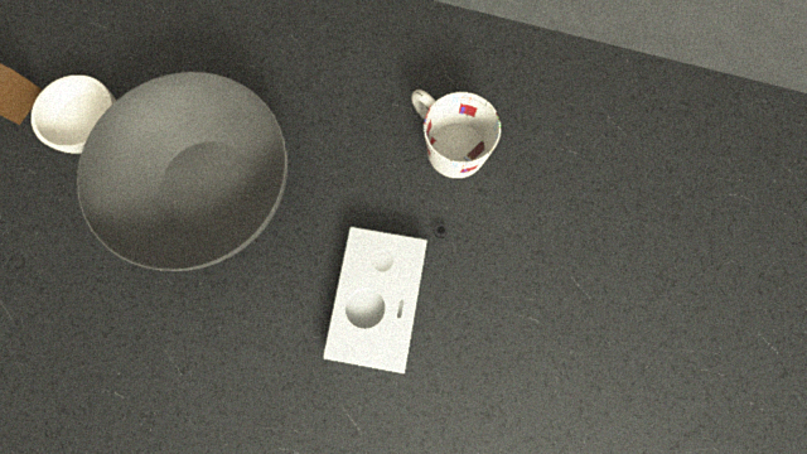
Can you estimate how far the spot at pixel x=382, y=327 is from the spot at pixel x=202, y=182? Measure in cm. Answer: 24.3
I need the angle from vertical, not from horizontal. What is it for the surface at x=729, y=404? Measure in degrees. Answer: 90
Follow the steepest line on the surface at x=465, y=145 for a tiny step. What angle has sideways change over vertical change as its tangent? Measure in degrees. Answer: 90
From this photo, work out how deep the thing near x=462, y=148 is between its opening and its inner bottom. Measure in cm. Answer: 5.6
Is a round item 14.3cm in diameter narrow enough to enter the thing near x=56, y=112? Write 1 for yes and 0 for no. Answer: 0
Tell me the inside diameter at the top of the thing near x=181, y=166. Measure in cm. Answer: 19.2
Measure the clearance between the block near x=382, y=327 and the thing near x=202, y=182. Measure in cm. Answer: 7.0
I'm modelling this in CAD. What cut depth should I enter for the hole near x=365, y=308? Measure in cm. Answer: 1.4
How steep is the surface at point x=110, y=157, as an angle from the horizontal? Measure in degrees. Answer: 55
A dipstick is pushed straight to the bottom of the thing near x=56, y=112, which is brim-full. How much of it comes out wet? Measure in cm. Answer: 2.3
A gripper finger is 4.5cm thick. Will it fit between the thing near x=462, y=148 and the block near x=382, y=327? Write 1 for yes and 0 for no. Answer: 1
